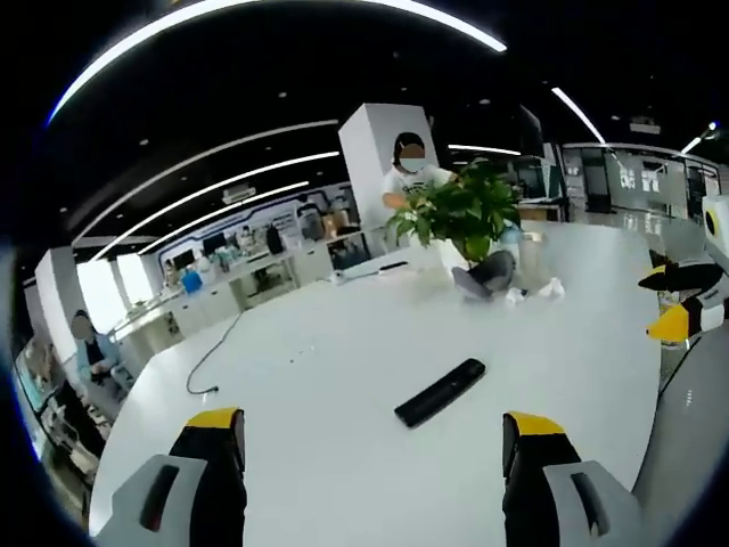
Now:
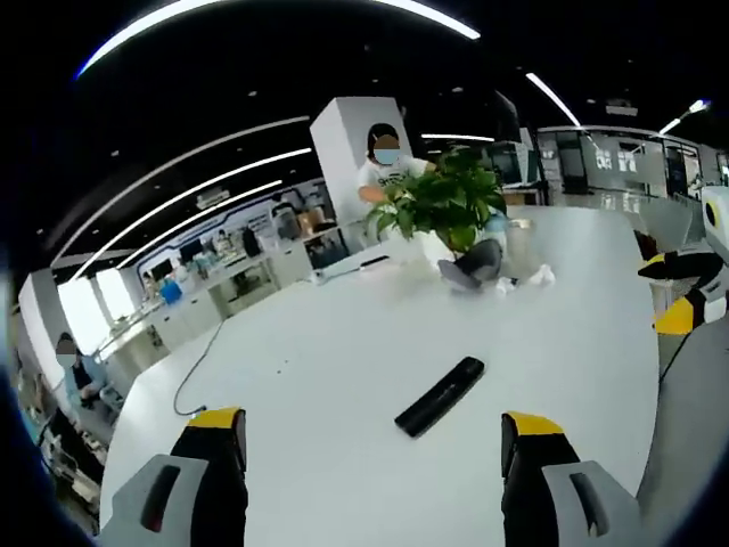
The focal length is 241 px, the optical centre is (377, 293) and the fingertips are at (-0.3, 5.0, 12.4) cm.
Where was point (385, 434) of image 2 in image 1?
[386, 426]
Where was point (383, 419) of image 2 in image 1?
[384, 412]
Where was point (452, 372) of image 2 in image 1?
[454, 371]
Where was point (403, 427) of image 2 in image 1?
[402, 418]
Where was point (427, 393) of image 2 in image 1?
[428, 388]
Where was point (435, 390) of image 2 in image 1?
[436, 386]
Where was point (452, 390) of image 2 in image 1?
[453, 387]
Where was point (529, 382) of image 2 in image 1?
[531, 385]
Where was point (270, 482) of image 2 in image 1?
[271, 472]
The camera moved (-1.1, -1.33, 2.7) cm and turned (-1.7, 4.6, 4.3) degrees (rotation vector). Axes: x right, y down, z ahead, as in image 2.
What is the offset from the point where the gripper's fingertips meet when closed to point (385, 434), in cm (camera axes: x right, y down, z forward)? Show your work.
Match in image 1: (386, 426)
Lens distortion: too large to triangulate
Depth by eye ≈ 27.4 cm
Right of the camera ≈ 1.0 cm
Down from the camera ≈ 18.2 cm
Offset = (right, down, depth) - fingertips = (1.0, 18.2, 27.4) - (-0.3, 5.0, 12.4) = (1.3, 13.2, 15.0) cm
Is that point where the fingertips would close? no
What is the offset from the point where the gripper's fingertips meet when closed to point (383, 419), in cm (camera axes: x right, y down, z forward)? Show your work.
Match in image 1: (384, 412)
Lens distortion: too large to triangulate
Depth by eye ≈ 29.7 cm
Right of the camera ≈ 0.8 cm
Down from the camera ≈ 17.2 cm
Offset = (right, down, depth) - fingertips = (0.8, 17.2, 29.7) - (-0.3, 5.0, 12.4) = (1.1, 12.2, 17.3) cm
Is that point where the fingertips would close? no
